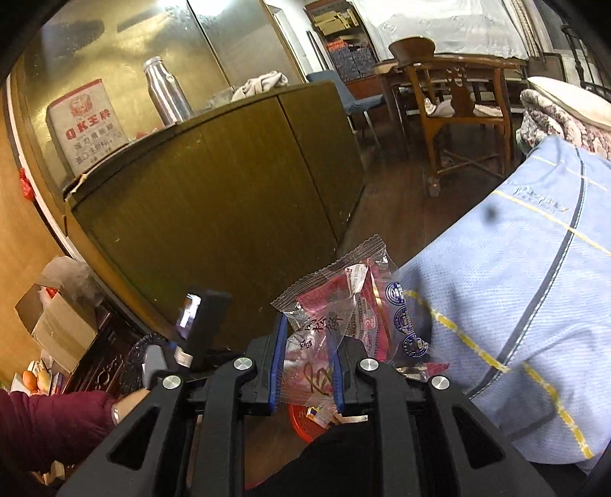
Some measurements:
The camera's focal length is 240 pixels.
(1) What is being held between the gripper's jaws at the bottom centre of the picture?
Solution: It is a crinkly, clear plastic packet with pink and red on it.
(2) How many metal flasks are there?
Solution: One flask.
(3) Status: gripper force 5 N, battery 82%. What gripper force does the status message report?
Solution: The reported gripper force is 5 N.
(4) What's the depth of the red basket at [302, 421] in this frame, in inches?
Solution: About 16 in.
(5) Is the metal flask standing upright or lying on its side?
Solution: The metal flask is standing upright.
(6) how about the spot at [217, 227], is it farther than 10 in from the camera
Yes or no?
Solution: Yes.
